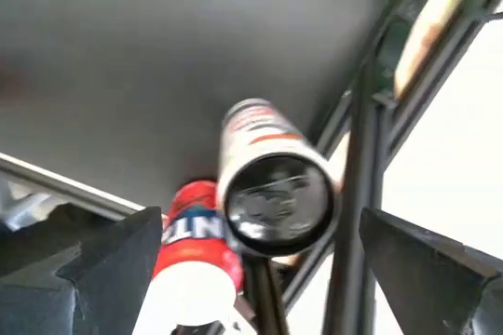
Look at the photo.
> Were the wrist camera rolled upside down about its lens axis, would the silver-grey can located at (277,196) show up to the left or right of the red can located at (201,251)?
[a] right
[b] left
b
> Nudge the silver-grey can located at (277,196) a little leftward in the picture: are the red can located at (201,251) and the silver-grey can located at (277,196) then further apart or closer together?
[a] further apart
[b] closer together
b
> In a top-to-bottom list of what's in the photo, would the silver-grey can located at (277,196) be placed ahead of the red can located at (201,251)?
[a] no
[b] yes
b
